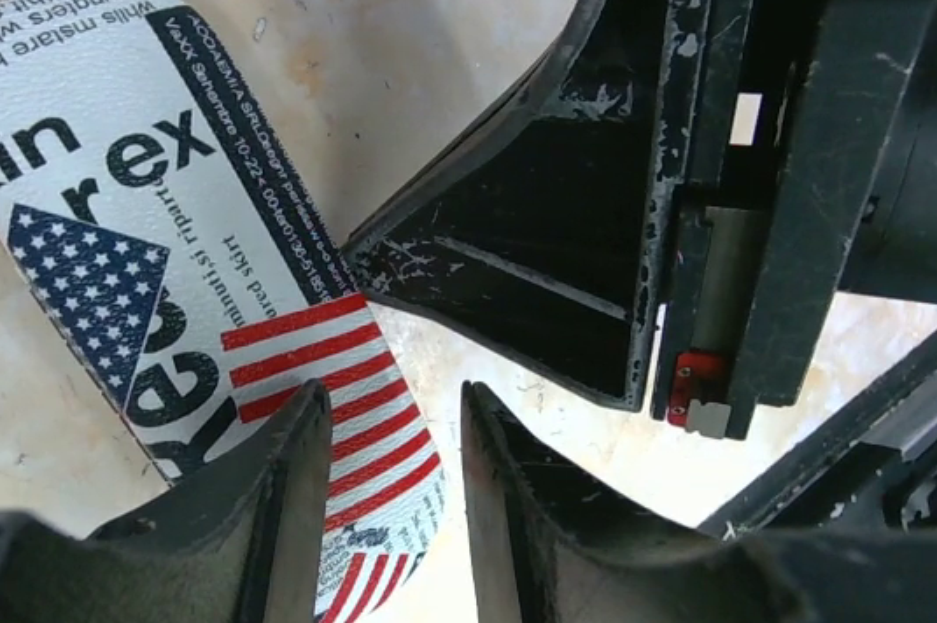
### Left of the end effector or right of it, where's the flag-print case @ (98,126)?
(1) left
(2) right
(1) left

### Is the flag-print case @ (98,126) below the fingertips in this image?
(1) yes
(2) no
(2) no

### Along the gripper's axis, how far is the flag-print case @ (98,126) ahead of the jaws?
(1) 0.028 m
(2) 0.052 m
(1) 0.028 m

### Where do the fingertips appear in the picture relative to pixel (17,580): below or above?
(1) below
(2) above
(2) above

